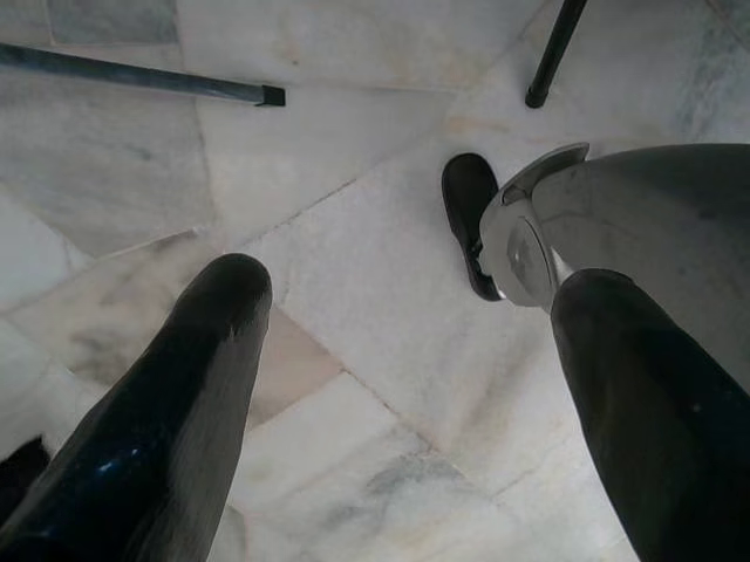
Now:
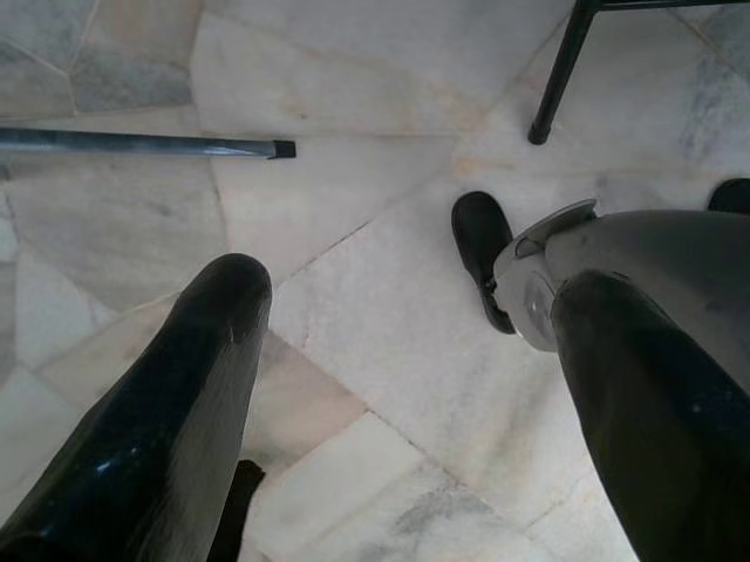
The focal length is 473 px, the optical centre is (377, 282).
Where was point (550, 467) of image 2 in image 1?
[523, 437]
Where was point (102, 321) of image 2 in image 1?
[77, 266]
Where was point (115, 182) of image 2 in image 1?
[94, 120]
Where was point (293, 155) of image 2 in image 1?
[282, 103]
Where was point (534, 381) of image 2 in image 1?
[514, 350]
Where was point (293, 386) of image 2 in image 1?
[270, 343]
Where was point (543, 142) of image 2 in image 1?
[539, 105]
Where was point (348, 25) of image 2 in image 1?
out of view
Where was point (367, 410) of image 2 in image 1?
[343, 370]
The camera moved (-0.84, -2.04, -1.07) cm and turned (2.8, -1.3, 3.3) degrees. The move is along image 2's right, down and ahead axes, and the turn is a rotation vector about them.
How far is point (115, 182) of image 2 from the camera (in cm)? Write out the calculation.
Match in image 1: (94, 120)
Lens distortion: small
Corrected for the turn = (94, 120) rotated by (-2.8, 1.3, -3.3) degrees = (104, 163)
Disparity in y = 163 − 182 = -19 px
Pixels from centre = 163 − 282 = -119 px
Depth = (focal length × move down − pixels from centre × move ahead) ÷ disparity = (473 × (-2.04) − (-119) × (-1.07)) ÷ (-19) = (-964.92 − 127.33) ÷ (-19) = -1092.25 ÷ (-19) = 57.5 cm
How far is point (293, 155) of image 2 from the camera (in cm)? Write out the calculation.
Match in image 1: (282, 103)
Lens distortion: small
Corrected for the turn = (282, 103) rotated by (-2.8, 1.3, -3.3) degrees = (285, 135)
Disparity in y = 135 − 155 = -20 px
Pixels from centre = 135 − 282 = -147 px
Depth = (focal length × move down − pixels from centre × move ahead) ÷ disparity = (473 × (-2.04) − (-147) × (-1.07)) ÷ (-20) = (-964.92 − 157.29) ÷ (-20) = -1122.21 ÷ (-20) = 56.1 cm
